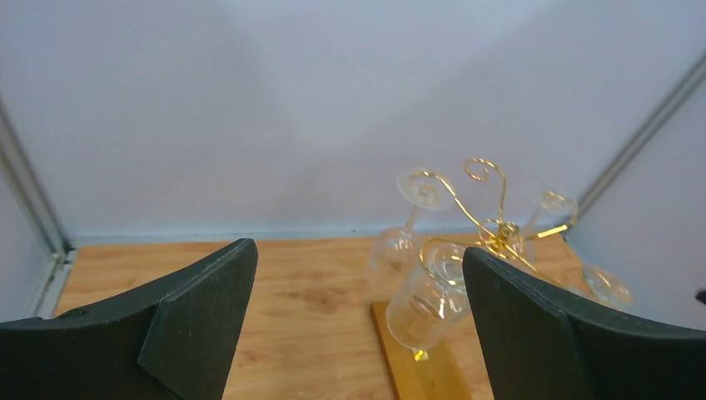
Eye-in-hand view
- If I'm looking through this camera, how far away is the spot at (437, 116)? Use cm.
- Roughly 67.1cm.
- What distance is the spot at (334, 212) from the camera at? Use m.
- The depth is 0.783m.
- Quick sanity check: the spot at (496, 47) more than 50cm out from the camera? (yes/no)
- yes
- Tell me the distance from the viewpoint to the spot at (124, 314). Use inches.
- About 2.8in.
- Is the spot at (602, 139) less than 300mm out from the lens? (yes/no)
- no
